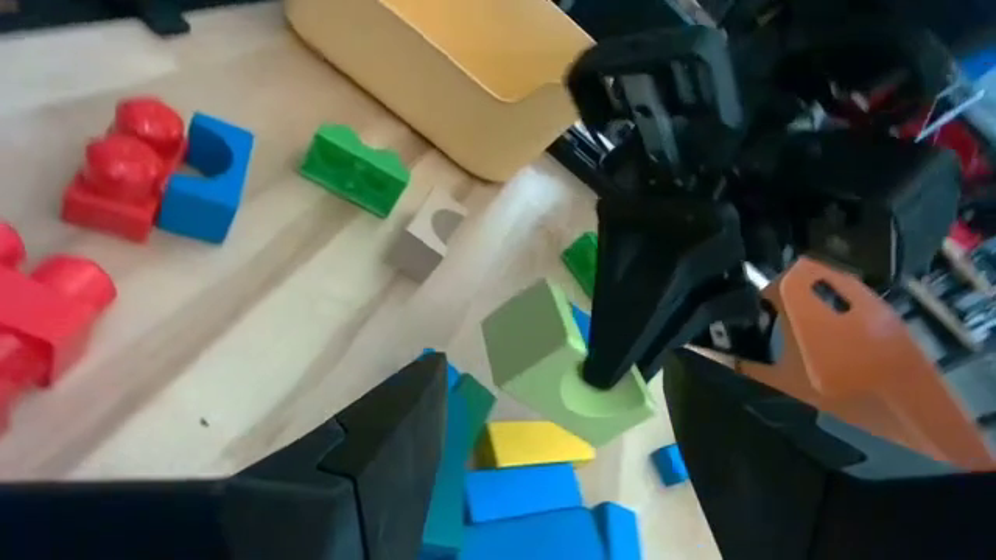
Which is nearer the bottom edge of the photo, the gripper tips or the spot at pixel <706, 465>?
the spot at pixel <706, 465>
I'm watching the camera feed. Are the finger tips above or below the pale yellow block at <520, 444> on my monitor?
above
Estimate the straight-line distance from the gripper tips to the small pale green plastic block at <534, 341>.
0.047 meters
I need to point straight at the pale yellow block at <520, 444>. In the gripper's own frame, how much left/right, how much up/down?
left 0.001 meters / down 0.123 meters
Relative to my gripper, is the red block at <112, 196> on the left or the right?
left
